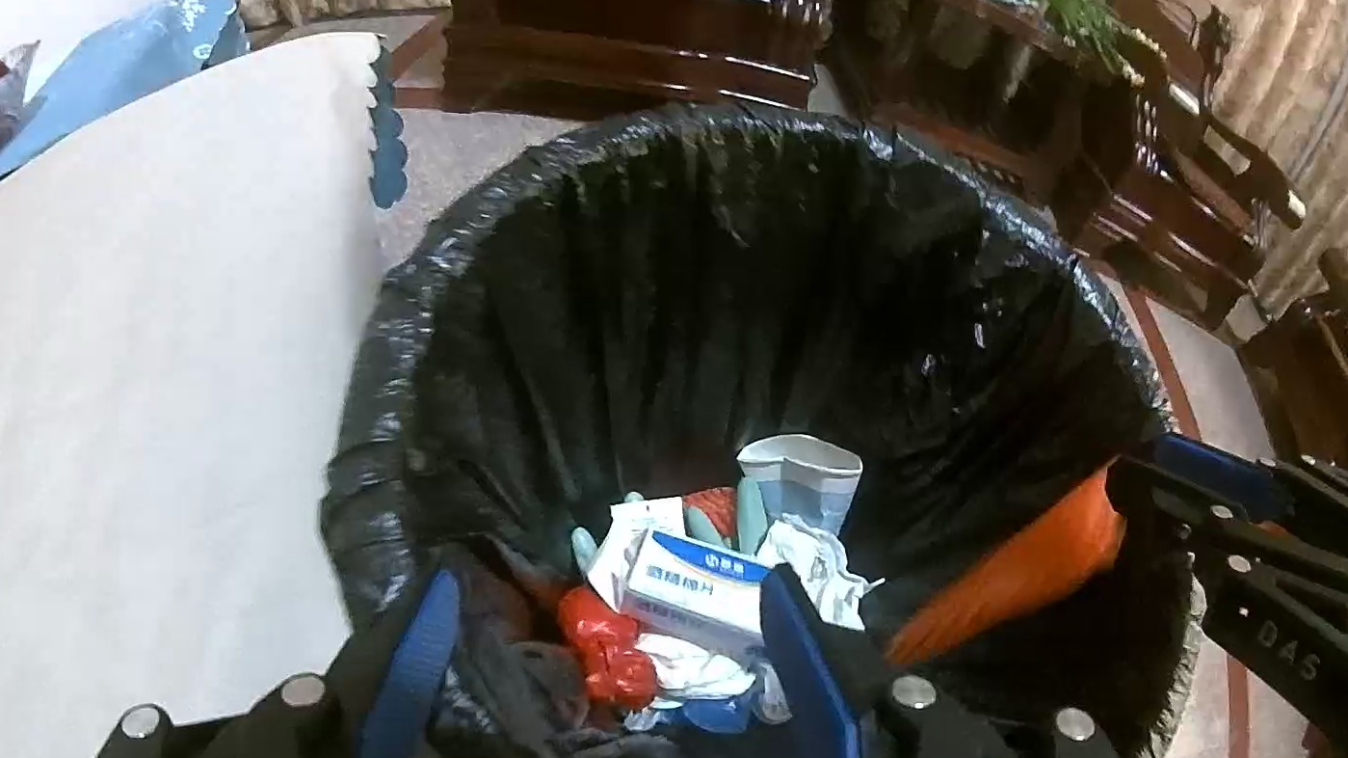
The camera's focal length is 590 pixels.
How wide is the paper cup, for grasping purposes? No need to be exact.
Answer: 8 cm
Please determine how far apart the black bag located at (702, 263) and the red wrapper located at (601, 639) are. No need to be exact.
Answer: 21 cm
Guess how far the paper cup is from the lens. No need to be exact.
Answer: 38 cm
